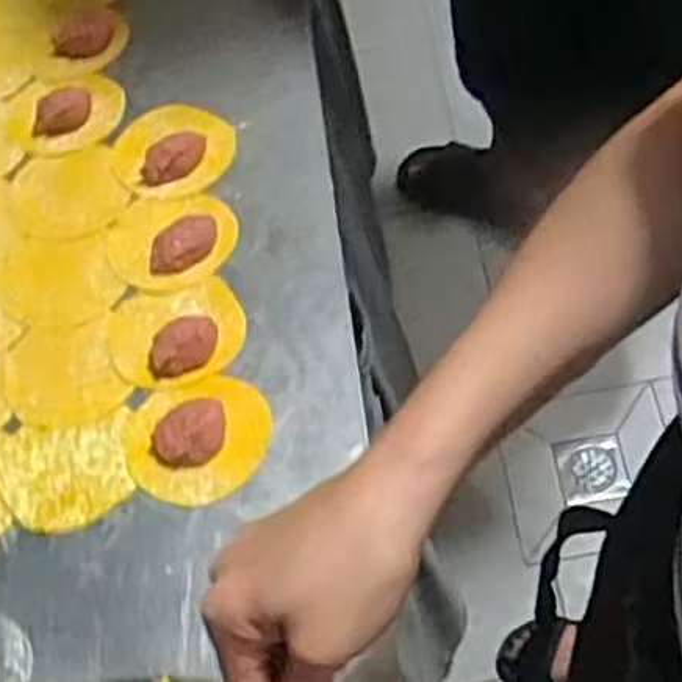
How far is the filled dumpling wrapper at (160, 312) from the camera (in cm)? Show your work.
Edge pixels: (109, 353), (246, 317)
Physical size ≈ 8.7 cm
Size in the image = sqrt((246 - 109)^2 + (353 - 317)^2) = 142 px
Focal length ≈ 990 px
Depth = focal length * physical size / size in the image = 990 * 8.7 / 142 = 60.7 cm
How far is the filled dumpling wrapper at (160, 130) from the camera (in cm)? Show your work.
Edge pixels: (111, 149), (237, 149)
Physical size ≈ 8.7 cm
Size in the image = 237 - 111 = 126 px
Depth = focal length * physical size / size in the image = 990 * 8.7 / 126 = 68.4 cm
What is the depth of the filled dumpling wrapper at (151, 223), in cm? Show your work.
Edge pixels: (106, 241), (237, 241)
Physical size ≈ 8.6 cm
Size in the image = 237 - 106 = 131 px
Depth = focal length * physical size / size in the image = 990 * 8.6 / 131 = 65.0 cm
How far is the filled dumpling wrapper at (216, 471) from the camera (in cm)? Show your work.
Edge pixels: (124, 435), (272, 435)
Physical size ≈ 8.5 cm
Size in the image = 272 - 124 = 148 px
Depth = focal length * physical size / size in the image = 990 * 8.5 / 148 = 56.9 cm
